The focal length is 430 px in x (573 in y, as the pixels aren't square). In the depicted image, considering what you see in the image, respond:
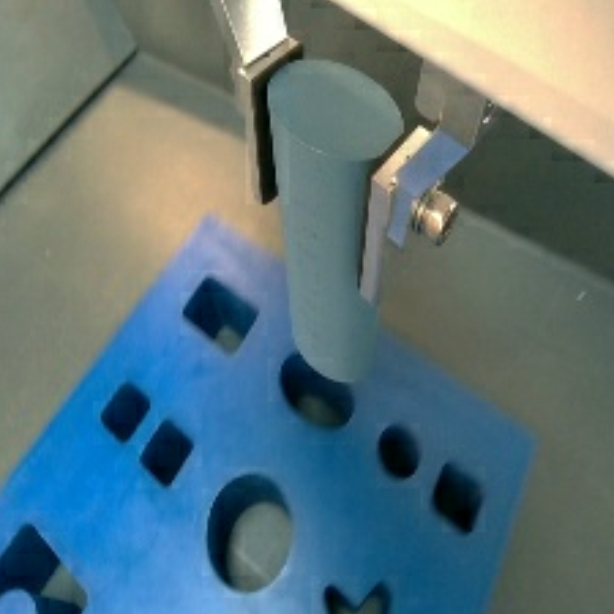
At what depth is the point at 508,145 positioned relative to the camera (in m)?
0.303

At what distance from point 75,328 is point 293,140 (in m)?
0.280

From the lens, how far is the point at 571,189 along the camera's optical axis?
298 millimetres

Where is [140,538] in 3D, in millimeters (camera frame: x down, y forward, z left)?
(89, 214, 85)

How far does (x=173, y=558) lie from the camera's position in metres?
0.210

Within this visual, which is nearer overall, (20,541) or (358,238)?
(358,238)

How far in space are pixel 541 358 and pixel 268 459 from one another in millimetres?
203

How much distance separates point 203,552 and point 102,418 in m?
0.086

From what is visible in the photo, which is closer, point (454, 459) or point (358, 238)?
point (358, 238)

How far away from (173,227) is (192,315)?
110 millimetres

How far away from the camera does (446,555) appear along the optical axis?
0.206 metres

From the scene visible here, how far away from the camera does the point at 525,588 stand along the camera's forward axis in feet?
0.795

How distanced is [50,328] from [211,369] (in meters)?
0.164

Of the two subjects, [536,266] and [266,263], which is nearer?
[266,263]

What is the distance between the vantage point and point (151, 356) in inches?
10.11

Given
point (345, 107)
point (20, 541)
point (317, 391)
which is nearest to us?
point (345, 107)

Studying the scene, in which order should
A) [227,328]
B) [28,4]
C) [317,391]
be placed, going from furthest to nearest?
[28,4] → [227,328] → [317,391]

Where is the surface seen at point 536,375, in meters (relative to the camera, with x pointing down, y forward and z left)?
(0.036, 0.296, -0.160)

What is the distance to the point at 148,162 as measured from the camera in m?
0.401

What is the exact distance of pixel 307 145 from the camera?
0.113 metres

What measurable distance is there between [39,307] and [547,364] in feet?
1.270

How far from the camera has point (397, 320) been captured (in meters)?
0.318

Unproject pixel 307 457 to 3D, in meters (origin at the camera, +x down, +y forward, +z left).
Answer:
(0.061, 0.228, 0.000)
